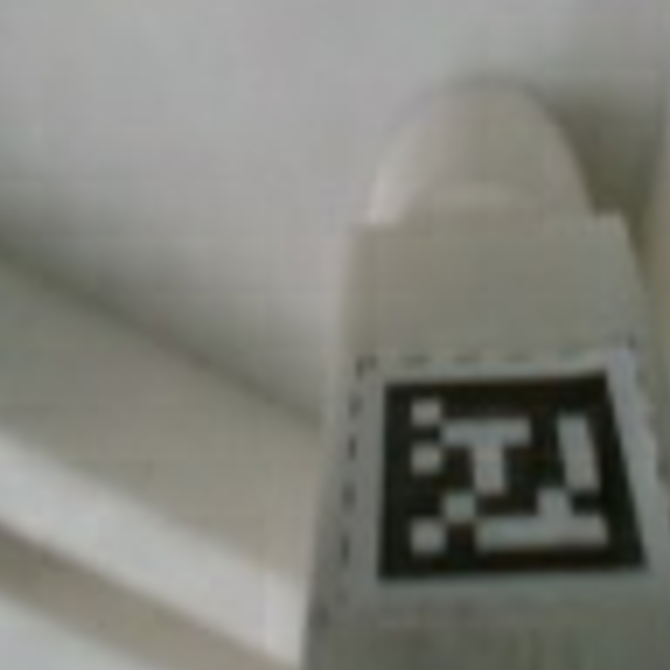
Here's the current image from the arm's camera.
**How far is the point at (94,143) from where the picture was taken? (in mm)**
About 151 mm from the camera.

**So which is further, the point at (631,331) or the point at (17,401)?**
Looks like the point at (17,401).

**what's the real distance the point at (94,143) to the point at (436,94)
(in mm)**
roughly 46 mm

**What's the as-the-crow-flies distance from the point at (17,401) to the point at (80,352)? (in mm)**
Just about 12 mm.

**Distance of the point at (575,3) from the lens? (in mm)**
It's about 140 mm away.

